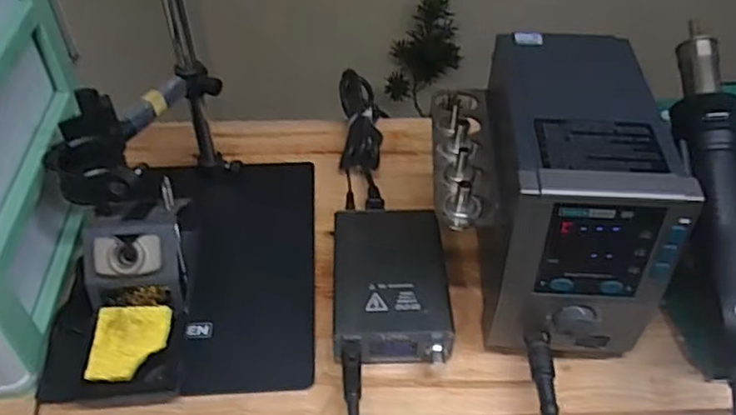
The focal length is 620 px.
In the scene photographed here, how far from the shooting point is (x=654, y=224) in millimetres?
371

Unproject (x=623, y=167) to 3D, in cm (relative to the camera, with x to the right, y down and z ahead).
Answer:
(15.3, -2.4, 37.2)

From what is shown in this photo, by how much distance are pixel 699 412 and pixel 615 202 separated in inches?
7.50

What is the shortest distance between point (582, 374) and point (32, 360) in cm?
40.6

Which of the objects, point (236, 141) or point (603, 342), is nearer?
point (603, 342)

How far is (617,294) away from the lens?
1.334 ft

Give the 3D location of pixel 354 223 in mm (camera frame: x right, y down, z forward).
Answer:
(-11, 13, 513)

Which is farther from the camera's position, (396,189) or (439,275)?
(396,189)

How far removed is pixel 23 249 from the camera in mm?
487

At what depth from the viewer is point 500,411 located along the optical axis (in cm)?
44.4

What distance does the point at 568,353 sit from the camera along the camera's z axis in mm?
475

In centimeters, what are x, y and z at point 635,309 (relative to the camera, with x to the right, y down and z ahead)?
(18.2, 7.0, 42.2)

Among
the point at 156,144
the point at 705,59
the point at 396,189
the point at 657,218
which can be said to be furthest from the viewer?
the point at 156,144

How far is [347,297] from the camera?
18.08 inches

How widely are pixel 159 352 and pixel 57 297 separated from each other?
0.365 feet

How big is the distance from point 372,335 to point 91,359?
198 mm

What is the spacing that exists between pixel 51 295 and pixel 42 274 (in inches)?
0.72

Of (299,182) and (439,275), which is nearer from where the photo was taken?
(439,275)

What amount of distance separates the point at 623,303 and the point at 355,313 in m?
0.184

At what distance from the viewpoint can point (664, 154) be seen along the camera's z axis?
0.383m

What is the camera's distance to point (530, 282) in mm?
405

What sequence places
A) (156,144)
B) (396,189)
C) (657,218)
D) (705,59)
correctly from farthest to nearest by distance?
(156,144), (396,189), (705,59), (657,218)

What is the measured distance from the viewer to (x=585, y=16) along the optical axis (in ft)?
5.300
